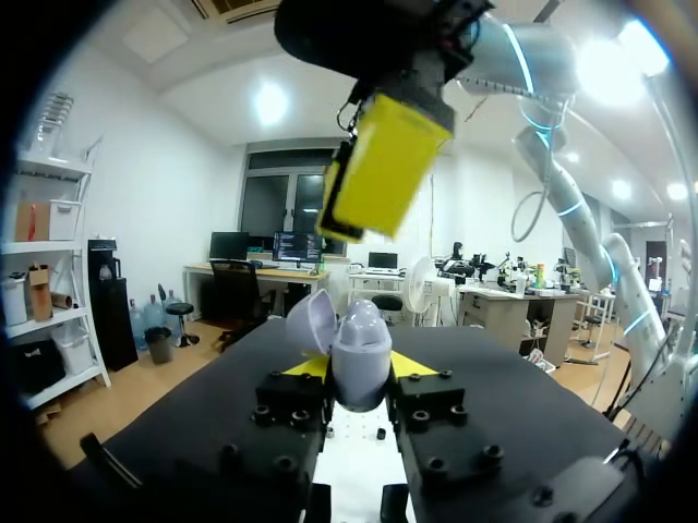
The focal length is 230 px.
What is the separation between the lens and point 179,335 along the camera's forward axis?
5.535 feet

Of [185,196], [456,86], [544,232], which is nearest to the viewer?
[456,86]

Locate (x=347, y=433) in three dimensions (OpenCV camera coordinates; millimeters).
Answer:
(-14, 199, 221)

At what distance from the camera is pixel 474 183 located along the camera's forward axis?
8.273 feet

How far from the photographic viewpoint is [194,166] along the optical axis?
207.4 centimetres

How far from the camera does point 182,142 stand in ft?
5.77

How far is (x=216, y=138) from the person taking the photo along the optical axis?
2353mm

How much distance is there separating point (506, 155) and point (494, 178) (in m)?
0.47

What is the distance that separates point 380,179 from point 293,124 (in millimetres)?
2980

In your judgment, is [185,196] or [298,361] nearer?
[298,361]

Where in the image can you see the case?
[357, 347]

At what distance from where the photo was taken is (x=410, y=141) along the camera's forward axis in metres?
0.06

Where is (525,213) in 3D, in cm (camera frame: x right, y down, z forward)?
(213.3, -69.1, 233.7)

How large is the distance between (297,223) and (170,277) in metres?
1.81

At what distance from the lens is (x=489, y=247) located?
2.52 m

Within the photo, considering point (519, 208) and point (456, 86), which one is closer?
point (456, 86)

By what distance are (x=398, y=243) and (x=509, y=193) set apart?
1698mm

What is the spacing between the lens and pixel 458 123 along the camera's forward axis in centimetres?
203.2
